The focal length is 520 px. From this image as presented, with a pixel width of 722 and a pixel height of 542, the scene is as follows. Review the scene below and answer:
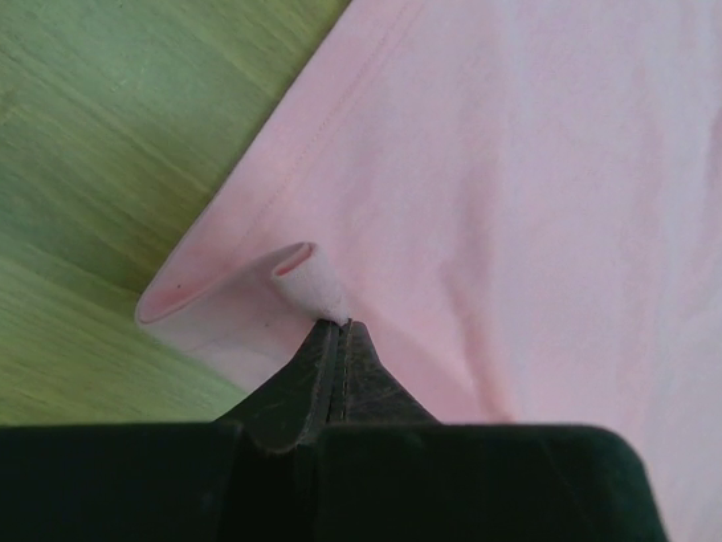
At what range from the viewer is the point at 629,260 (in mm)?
273

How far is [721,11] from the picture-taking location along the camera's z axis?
0.850 feet

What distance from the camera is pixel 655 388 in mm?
306

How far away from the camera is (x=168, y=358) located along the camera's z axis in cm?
19.2

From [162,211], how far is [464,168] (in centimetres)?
12.3

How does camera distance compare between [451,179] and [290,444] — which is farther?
[451,179]

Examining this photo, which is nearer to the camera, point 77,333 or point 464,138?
point 77,333

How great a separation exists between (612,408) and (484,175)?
166 millimetres

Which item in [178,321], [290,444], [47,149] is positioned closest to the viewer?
[290,444]

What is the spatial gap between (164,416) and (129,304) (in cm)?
4.7

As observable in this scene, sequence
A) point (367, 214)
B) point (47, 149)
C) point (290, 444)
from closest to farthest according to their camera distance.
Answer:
point (290, 444) < point (47, 149) < point (367, 214)

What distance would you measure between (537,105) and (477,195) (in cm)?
4.9

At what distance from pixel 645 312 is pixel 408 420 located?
10.20 inches

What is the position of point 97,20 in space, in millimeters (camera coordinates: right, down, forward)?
(-82, -78, 161)

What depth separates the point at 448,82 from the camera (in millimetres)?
210

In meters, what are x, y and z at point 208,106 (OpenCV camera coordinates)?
(-0.052, -0.057, 0.178)

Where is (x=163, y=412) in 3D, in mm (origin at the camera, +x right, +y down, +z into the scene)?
(-75, 54, 196)

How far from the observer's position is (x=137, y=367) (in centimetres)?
18.9

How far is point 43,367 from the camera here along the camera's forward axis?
0.579ft

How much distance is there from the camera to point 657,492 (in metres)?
0.331

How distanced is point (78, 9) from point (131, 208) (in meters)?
0.062

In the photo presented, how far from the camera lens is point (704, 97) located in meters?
0.267

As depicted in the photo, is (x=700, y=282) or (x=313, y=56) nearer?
(x=313, y=56)
